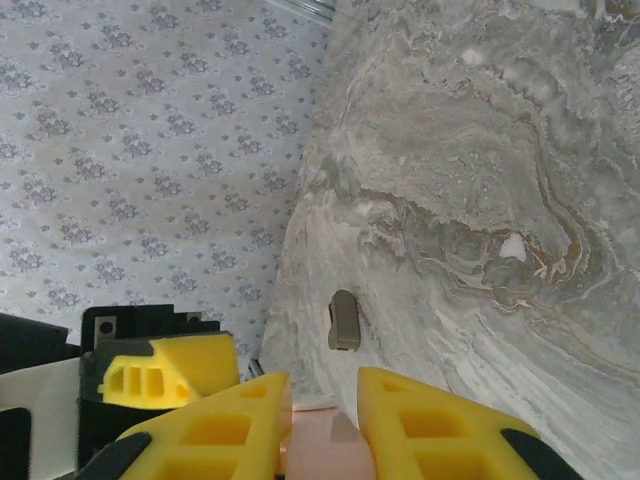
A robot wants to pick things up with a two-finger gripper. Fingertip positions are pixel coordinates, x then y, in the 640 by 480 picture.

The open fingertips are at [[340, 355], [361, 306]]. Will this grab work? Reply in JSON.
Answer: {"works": true}

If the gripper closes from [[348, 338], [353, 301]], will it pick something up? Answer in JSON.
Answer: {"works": false, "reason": "too_narrow"}

